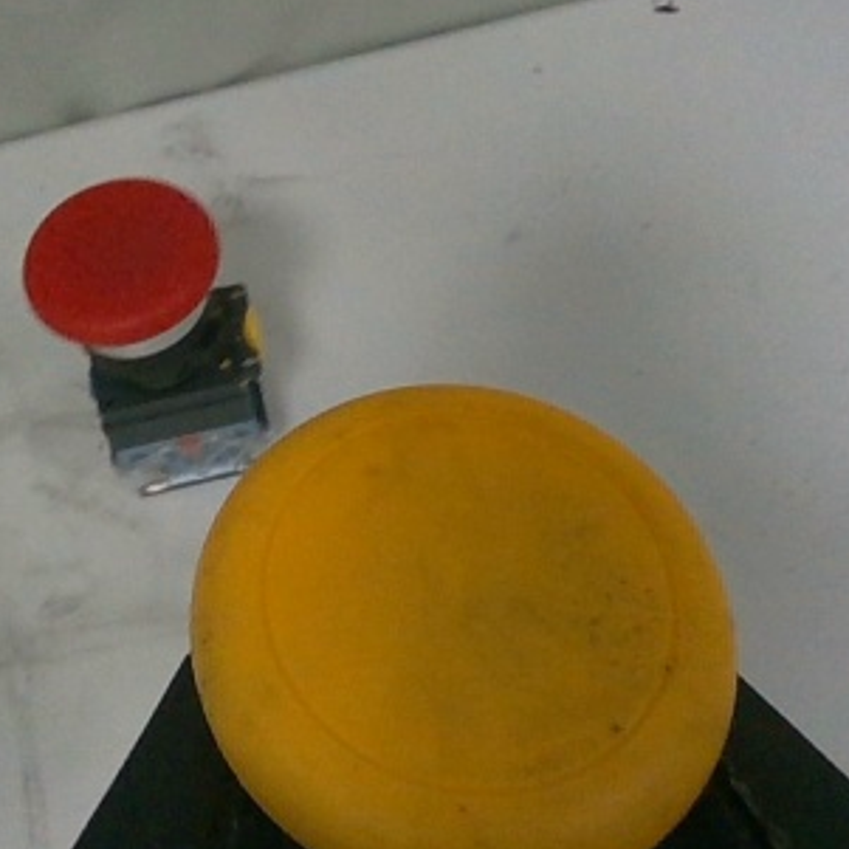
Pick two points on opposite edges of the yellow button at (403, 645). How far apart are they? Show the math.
Actual size ≈ 3.5 cm
Endpoints: (193, 645), (731, 645)
Size in the image = 731 − 193 = 538 px
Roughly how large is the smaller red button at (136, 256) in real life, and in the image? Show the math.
Actual size ≈ 3.7 cm
Endpoints: (29, 299), (212, 226)
Size in the image = √((212 − 29)² + (299 − 226)²) = 197 px
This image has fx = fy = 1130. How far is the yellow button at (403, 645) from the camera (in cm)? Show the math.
Depth = focal length × actual size ÷ size in the image = 1130 × 3.5 ÷ 538 = 7.4 cm
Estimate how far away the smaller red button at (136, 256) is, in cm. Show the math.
Depth = focal length × actual size ÷ size in the image = 1130 × 3.7 ÷ 197 = 21.2 cm
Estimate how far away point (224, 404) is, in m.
0.24
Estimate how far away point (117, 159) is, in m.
0.32
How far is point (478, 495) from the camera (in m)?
0.08
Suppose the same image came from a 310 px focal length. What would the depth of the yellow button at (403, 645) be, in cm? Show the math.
Depth = focal length × actual size ÷ size in the image = 310 × 3.5 ÷ 538 = 2.0 cm
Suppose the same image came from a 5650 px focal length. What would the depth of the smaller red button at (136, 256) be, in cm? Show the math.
Depth = focal length × actual size ÷ size in the image = 5650 × 3.7 ÷ 197 = 106.1 cm
